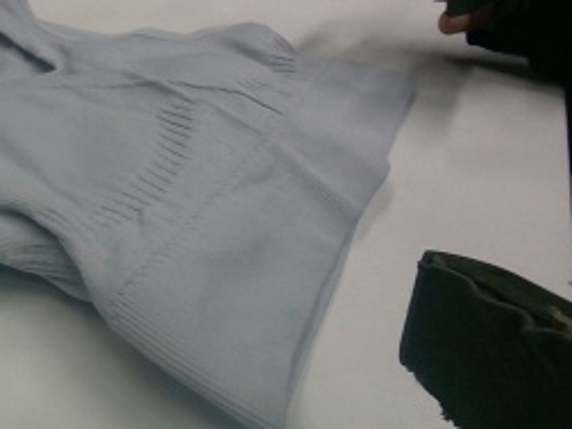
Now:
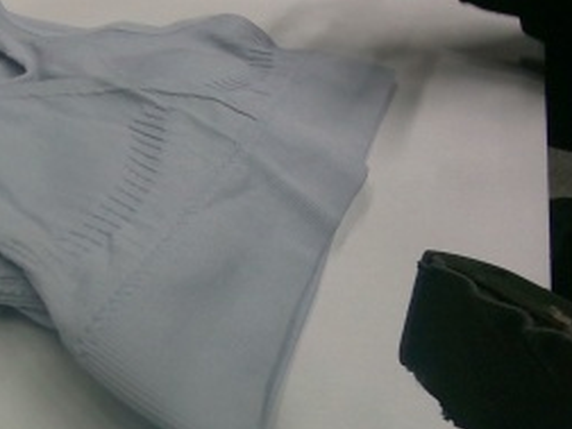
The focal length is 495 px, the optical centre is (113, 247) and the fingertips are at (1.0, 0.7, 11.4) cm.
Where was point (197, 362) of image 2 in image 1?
[225, 330]
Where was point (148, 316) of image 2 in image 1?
[178, 283]
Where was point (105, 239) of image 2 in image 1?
[135, 214]
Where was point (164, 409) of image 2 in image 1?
[194, 368]
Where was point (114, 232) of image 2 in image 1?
[144, 208]
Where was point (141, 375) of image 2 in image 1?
[172, 336]
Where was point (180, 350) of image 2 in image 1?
[209, 317]
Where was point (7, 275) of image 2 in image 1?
[41, 244]
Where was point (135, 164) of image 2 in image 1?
[163, 149]
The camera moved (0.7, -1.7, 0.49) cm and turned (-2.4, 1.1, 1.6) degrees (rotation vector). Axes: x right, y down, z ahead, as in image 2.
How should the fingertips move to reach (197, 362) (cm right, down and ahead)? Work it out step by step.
Match in image 1: (225, 330)
Lens distortion: small
With the camera's turn undone = (225, 330) rotated by (2.4, -1.1, -1.6) degrees = (216, 306)
Disparity in y = 306 - 362 = -56 px
Pixels from centre = 306 - 247 = 59 px
Depth = (focal length · move down - pixels from centre · move ahead) / disparity = (495 · (-1.7) - 59 · 0.49) / (-56) = (-841.5 - 28.91) / (-56) = -870.41 / (-56) = 15.5 cm
Right of the camera = (x - centre x) · depth / focal length = (197 - 113) · 15.5 / 495 = 2.6 cm
Down from the camera = (y - centre y) · depth / focal length = (362 - 247) · 15.5 / 495 = 3.6 cm
Offset = (right, down, depth) - fingertips = (2.6, 3.6, 15.5) - (1.0, 0.7, 11.4) = (1.6, 2.9, 4.1) cm
Between the fingers? no
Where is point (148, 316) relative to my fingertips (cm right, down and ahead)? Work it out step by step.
Match in image 1: (178, 283)
Lens distortion: small
With the camera's turn undone = (178, 283) rotated by (2.4, -1.1, -1.6) degrees = (169, 260)
Disparity in y = 260 - 316 = -56 px
Pixels from centre = 260 - 247 = 13 px
Depth = (focal length · move down - pixels from centre · move ahead) / disparity = (495 · (-1.7) - 13 · 0.49) / (-56) = (-841.5 - 6.37) / (-56) = -847.87 / (-56) = 15.1 cm
Right of the camera = (x - centre x) · depth / focal length = (148 - 113) · 15.1 / 495 = 1.1 cm
Down from the camera = (y - centre y) · depth / focal length = (316 - 247) · 15.1 / 495 = 2.1 cm
Offset = (right, down, depth) - fingertips = (1.1, 2.1, 15.1) - (1.0, 0.7, 11.4) = (0.1, 1.4, 3.7) cm
Between the fingers? no
